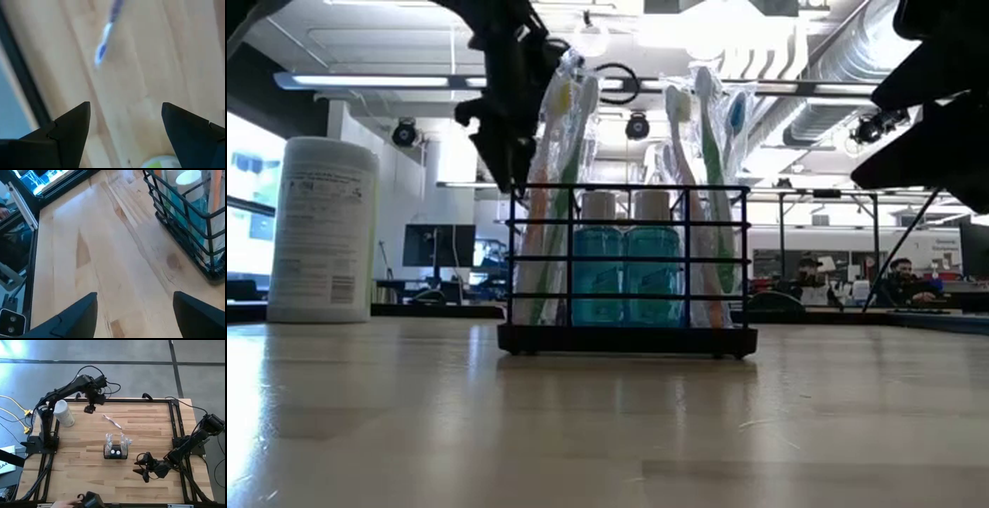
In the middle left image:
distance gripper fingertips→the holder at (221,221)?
3.7 in

